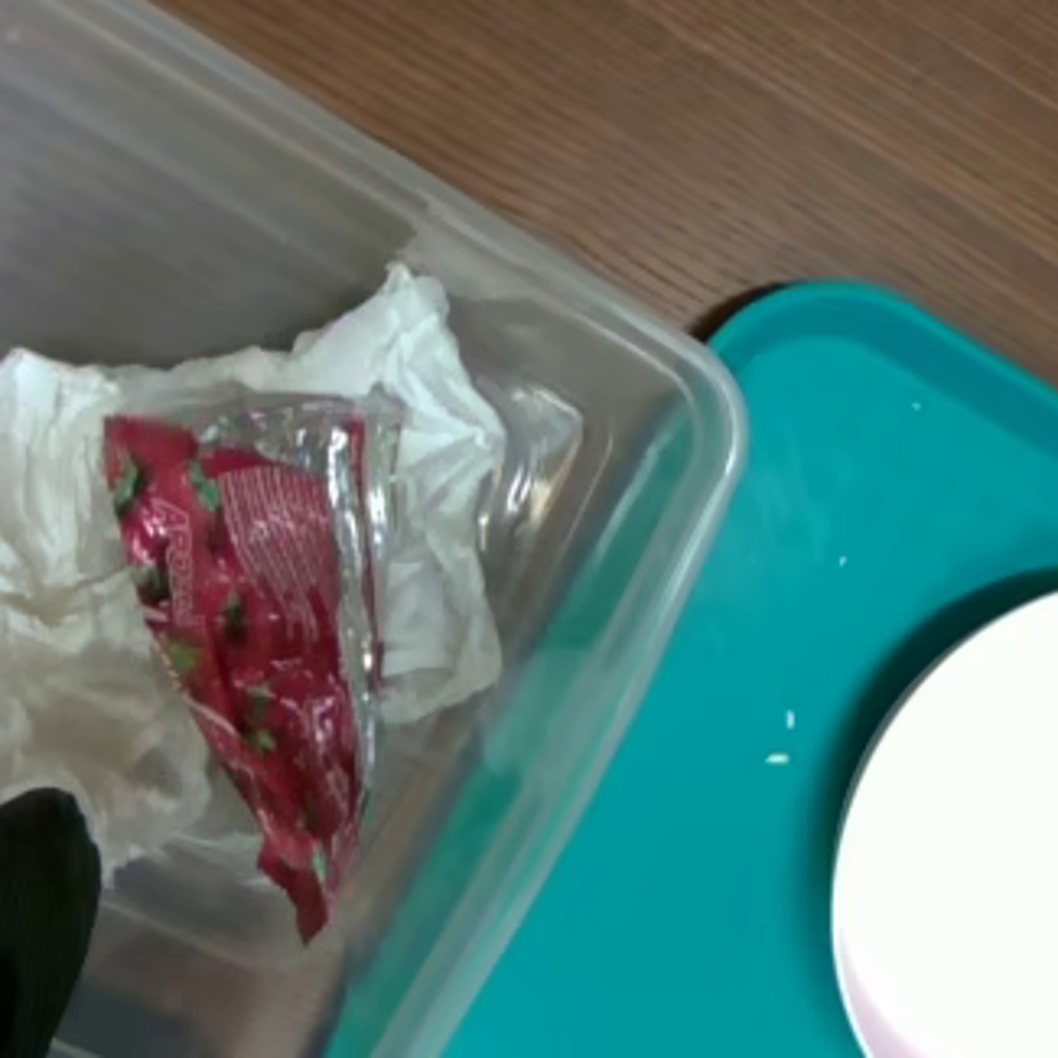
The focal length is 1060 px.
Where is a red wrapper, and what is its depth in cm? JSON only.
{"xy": [249, 499], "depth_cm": 23.7}
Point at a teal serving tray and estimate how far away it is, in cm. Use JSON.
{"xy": [942, 493], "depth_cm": 32.9}
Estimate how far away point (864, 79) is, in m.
0.322
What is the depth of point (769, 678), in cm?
32.1
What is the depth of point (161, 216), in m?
0.283
